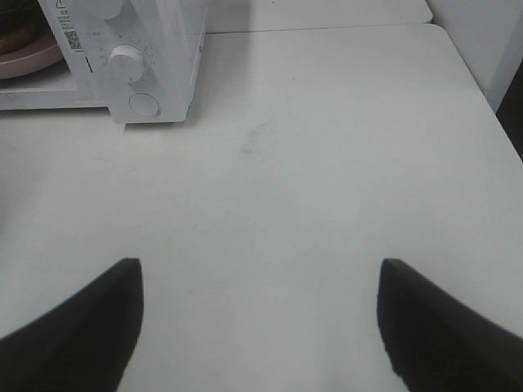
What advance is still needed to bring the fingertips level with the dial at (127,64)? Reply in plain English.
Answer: About 14.1 inches, forward only.
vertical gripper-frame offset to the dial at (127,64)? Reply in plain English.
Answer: You need 1.2 inches up.
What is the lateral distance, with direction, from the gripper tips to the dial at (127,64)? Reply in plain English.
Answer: 5.4 inches left.
